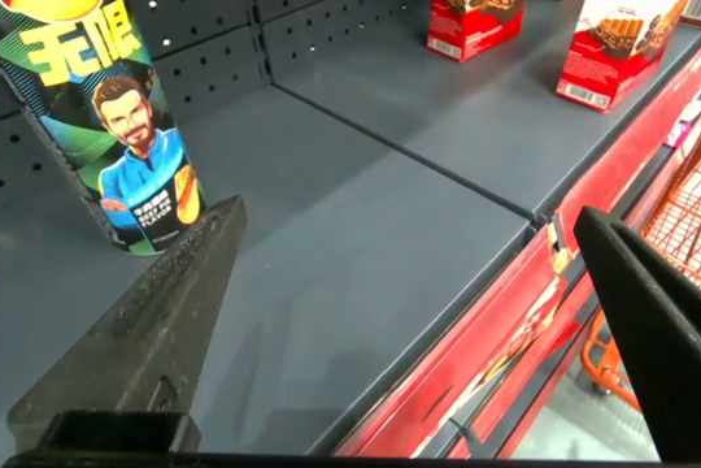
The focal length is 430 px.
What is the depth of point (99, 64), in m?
0.20
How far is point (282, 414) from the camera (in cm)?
21.3
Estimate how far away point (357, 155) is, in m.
0.35
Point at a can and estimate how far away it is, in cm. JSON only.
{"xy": [66, 44], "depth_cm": 19.1}
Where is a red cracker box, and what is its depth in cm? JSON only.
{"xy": [473, 25], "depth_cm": 44.0}
